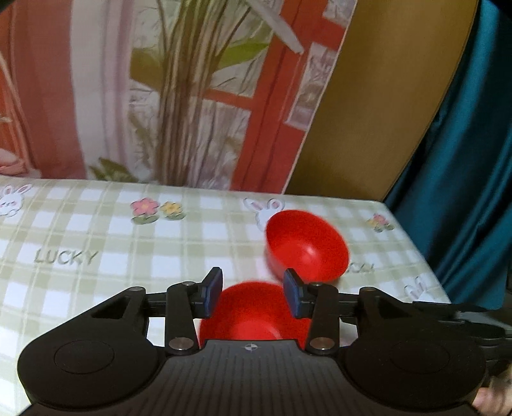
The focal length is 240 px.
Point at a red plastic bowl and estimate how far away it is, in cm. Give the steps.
Pixel: (303, 242)
Edge pixels: (266, 246), (346, 246)
Apparent size = 346 - 266 = 80 px
Real size ~ 11.0 cm
Distance from the camera = focal length * real size / apparent size = 240 * 11.0 / 80 = 33.0 cm
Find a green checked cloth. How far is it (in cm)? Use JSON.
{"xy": [77, 243], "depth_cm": 24.6}
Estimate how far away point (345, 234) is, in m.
0.404
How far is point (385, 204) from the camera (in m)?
0.590
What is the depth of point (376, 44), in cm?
30.0
